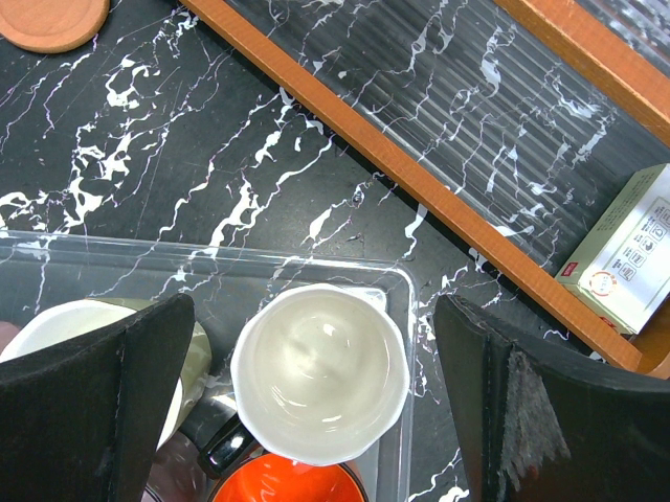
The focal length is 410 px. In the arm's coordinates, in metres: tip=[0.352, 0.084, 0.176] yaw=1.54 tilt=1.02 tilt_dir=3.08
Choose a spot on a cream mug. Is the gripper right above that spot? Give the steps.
Cream mug: pixel (70, 319)
Going straight down, the gripper lands at: (312, 304)
Error right in the image ≈ -0.111 m
Error up in the image ≈ -0.006 m
Image right, in the arm's axes = (cos(yaw), sin(yaw)) = (cos(1.54), sin(1.54)) = (0.031, 1.000)
Image up, in the arm's axes = (-sin(yaw), cos(yaw)) = (-1.000, 0.031)
Move = error right × image right + error up × image up = -0.111 × (0.031, 1.000) + (-0.006) × (-1.000, 0.031) = (0.003, -0.111) m
Target = tip + move = (0.352, 0.084) + (0.003, -0.111) = (0.355, -0.027) m
Distance to move = √(0.003² + (-0.111)²) = 0.111 m
Lined up (within 0.02 m)? 0.111 ≥ 0.02, so no
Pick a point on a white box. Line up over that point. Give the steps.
White box: pixel (618, 271)
Going straight down, the gripper lands at: (312, 304)
Error right in the image ≈ 0.210 m
Error up in the image ≈ 0.023 m
Image right, in the arm's axes = (cos(yaw), sin(yaw)) = (cos(1.54), sin(1.54)) = (0.031, 1.000)
Image up, in the arm's axes = (-sin(yaw), cos(yaw)) = (-1.000, 0.031)
Move = error right × image right + error up × image up = 0.210 × (0.031, 1.000) + 0.023 × (-1.000, 0.031) = (-0.016, 0.211) m
Target = tip + move = (0.352, 0.084) + (-0.016, 0.211) = (0.336, 0.295) m
Distance to move = √((-0.016)² + 0.211²) = 0.212 m
Lined up before moving (within 0.02 m)? 0.212 ≥ 0.02, so no
